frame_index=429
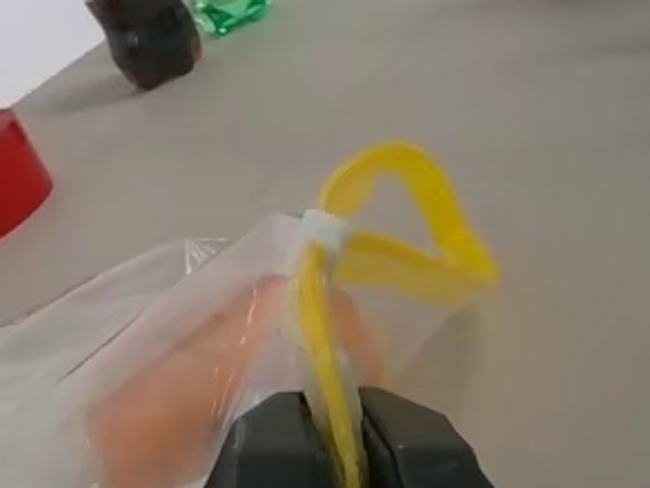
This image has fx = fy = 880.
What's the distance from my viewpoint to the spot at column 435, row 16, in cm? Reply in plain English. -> It's about 49.1 cm away.
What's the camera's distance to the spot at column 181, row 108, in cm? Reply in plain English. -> Its depth is about 53.9 cm.
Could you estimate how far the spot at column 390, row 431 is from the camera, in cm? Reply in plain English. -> I'd estimate 8.0 cm.
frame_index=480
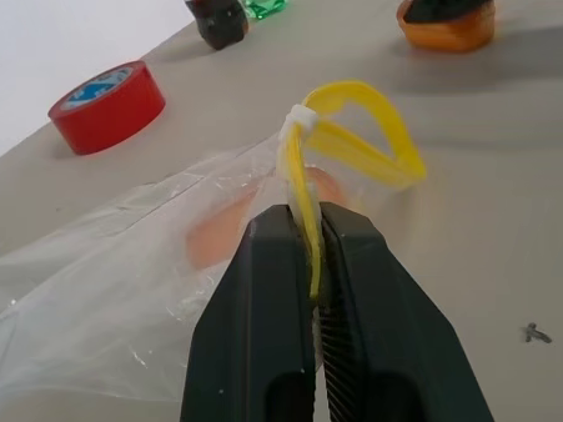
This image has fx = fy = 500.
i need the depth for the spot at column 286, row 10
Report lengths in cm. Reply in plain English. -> Close to 61.0 cm.
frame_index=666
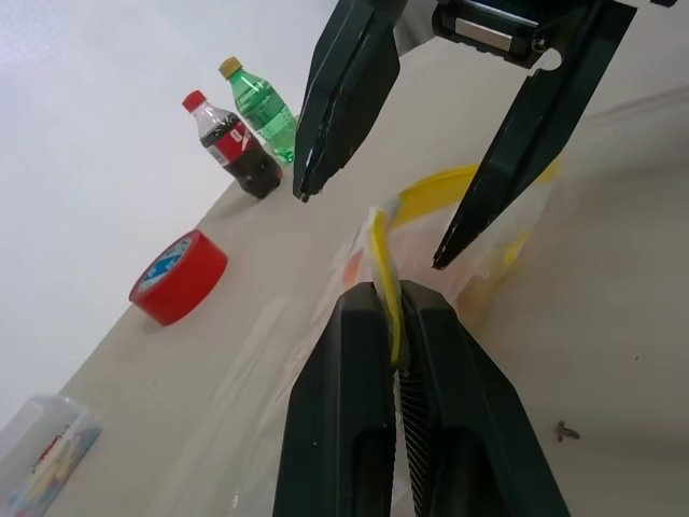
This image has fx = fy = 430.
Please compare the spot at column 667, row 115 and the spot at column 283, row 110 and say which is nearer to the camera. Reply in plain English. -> It looks like the spot at column 667, row 115 is nearer.
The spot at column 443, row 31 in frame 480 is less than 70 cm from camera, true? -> Yep.
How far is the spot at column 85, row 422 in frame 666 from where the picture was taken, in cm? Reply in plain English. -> Somewhere near 37.8 cm.
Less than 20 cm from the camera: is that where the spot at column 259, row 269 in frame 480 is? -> Yep.
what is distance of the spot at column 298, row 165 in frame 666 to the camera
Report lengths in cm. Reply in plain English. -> Somewhere near 10.9 cm.
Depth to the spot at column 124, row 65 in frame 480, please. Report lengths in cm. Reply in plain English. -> Its depth is about 51.8 cm.
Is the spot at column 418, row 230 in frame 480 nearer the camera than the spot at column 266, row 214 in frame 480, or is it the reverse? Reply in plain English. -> The spot at column 266, row 214 in frame 480, it seems.
